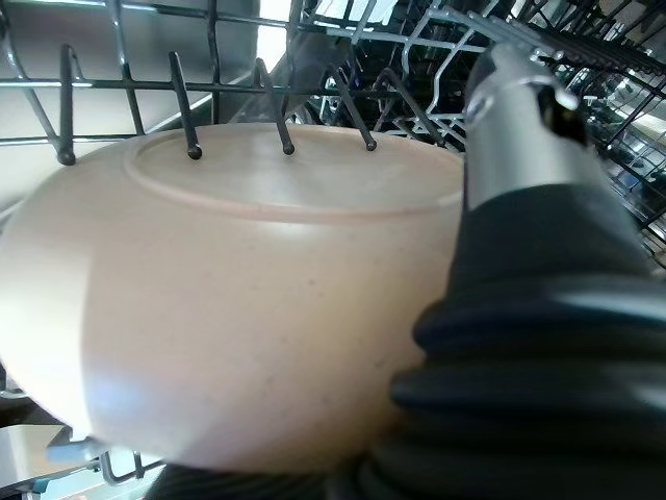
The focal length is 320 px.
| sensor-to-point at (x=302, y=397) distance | 6 cm. |
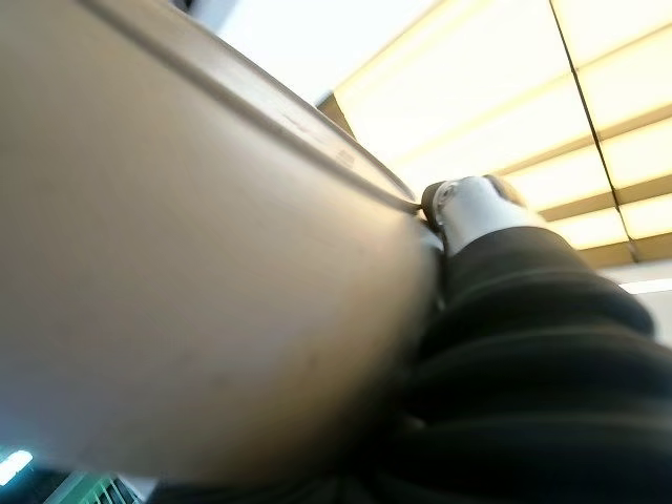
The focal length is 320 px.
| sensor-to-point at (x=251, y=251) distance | 6 cm. |
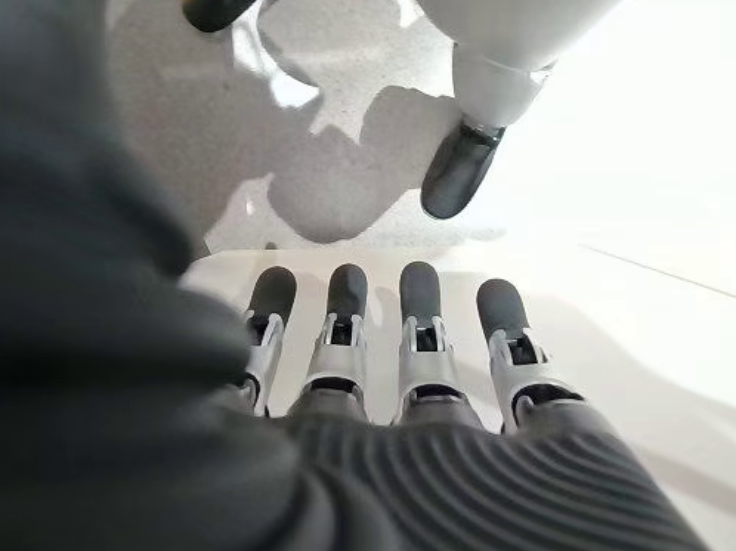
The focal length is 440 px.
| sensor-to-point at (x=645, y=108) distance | 56 cm. |
